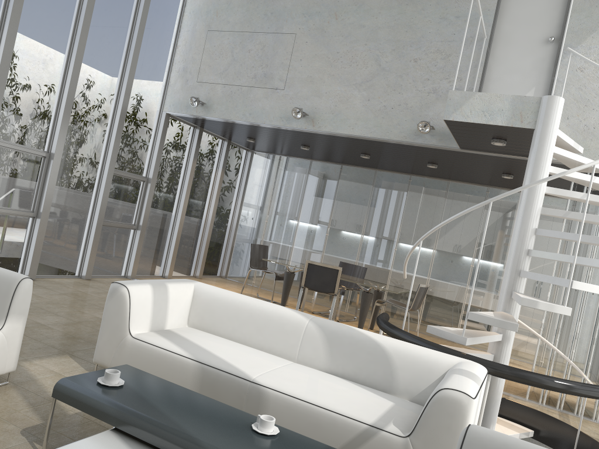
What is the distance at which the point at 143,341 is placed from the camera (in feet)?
11.8

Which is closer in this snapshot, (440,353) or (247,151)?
(440,353)

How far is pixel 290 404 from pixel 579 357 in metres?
4.26

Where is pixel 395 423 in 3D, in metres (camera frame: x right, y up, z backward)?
(0.54, -1.13, -2.95)

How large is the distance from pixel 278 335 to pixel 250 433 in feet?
5.12

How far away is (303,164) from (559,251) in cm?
541

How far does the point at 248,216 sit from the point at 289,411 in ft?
25.1

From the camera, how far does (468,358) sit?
3815 millimetres

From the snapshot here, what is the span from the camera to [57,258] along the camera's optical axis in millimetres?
6984

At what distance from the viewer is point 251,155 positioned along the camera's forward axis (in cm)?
1069

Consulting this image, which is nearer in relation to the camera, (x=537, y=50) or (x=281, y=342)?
(x=281, y=342)

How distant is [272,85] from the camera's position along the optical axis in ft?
24.4

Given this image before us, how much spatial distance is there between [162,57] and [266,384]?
6.30 meters

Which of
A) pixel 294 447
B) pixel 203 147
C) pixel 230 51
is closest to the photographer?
pixel 294 447

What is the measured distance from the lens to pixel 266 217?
10369 millimetres

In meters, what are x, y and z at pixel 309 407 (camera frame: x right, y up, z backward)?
(0.06, -1.08, -3.05)

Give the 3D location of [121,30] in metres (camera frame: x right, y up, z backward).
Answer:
(-2.48, 2.70, -7.23)

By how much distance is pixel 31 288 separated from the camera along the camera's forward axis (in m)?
3.28

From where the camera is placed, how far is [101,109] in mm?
7176

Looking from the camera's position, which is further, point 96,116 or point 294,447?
point 96,116

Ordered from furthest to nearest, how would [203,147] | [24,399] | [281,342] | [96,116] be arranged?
[203,147] > [96,116] > [281,342] > [24,399]

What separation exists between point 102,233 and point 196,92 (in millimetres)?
2552

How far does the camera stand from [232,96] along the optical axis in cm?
769
